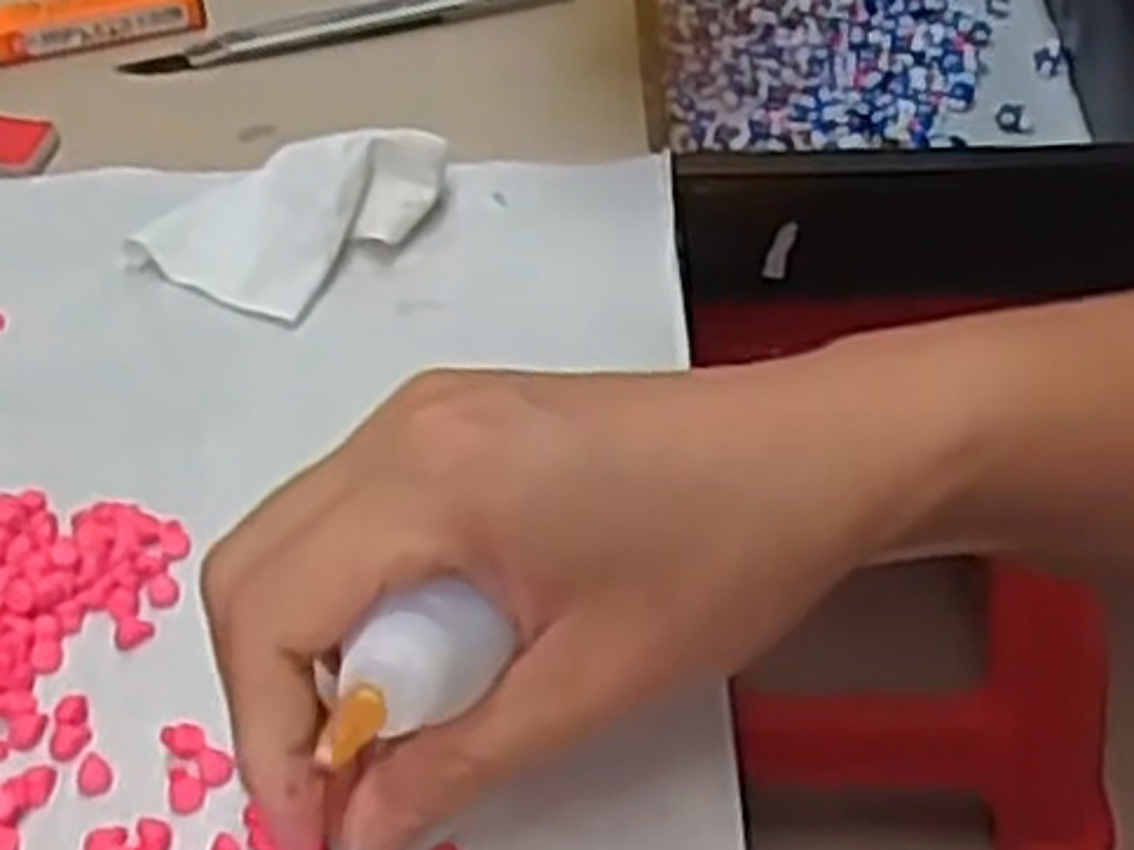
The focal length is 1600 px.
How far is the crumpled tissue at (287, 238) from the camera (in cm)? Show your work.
Edges: (188, 288), (445, 140)
Physical size ≈ 7.7 cm
Size in the image = √((445 - 188)² + (288 - 140)²) = 297 px
Depth = focal length × physical size / size in the image = 1600 × 7.7 / 297 = 41.5 cm
